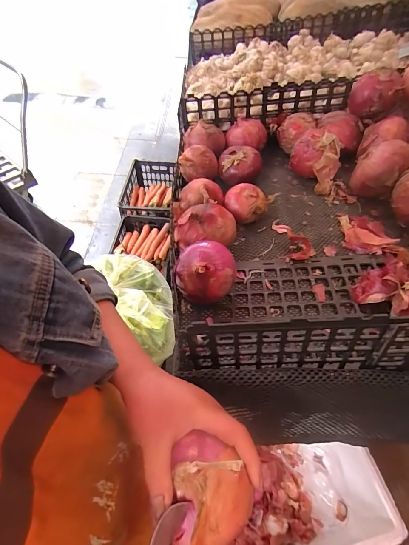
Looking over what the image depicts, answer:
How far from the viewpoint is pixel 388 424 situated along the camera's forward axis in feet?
1.33

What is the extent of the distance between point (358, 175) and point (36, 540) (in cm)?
66.0

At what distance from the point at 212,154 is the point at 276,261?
0.28 metres

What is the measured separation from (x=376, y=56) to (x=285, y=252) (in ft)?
2.85

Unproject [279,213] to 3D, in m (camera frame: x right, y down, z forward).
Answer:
(0.151, -0.120, 0.586)

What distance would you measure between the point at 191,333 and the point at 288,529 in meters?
0.93

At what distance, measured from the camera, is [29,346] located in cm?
18.6

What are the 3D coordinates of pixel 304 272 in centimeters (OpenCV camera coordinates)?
(16.6, 0.0, 48.2)

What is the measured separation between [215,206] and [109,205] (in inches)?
78.71

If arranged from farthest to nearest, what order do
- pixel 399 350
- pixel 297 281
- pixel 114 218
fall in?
pixel 114 218
pixel 297 281
pixel 399 350

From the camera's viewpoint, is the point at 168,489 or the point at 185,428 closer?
the point at 168,489

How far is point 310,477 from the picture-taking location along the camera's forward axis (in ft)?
3.20

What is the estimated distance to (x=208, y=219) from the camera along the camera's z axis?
18.70 inches

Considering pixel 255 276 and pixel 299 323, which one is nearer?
pixel 299 323

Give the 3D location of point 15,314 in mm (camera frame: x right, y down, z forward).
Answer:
(-119, 26, 183)

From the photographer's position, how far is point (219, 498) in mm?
221

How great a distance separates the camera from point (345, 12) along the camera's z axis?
1089mm

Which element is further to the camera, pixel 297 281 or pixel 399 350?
pixel 297 281

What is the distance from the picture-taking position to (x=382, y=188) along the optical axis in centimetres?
54.2

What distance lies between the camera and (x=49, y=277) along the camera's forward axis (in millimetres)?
209

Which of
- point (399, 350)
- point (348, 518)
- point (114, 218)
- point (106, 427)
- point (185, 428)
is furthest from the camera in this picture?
point (114, 218)

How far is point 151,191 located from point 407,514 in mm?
2050

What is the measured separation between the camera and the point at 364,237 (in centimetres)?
50.9
